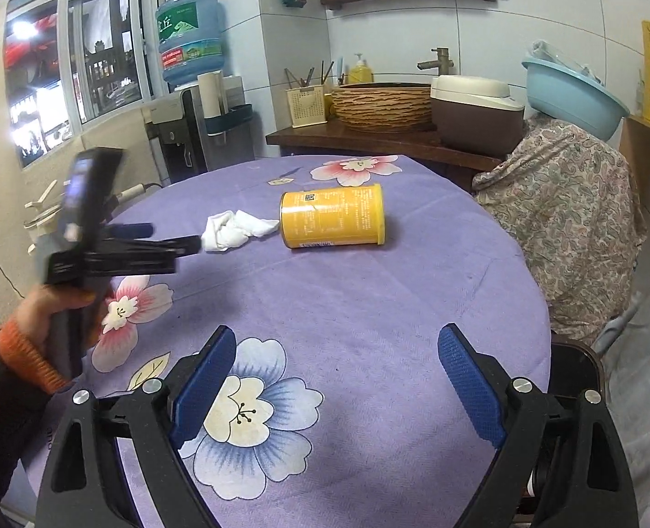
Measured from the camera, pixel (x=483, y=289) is 24 cm away.
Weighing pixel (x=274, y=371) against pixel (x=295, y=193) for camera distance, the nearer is pixel (x=274, y=371).
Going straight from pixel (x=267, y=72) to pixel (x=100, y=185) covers 93 cm.
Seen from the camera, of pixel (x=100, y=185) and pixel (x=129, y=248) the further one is pixel (x=129, y=248).
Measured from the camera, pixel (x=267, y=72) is 84 cm away.
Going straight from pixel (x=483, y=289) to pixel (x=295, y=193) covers 22 cm.
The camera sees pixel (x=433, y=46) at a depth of 78 cm.
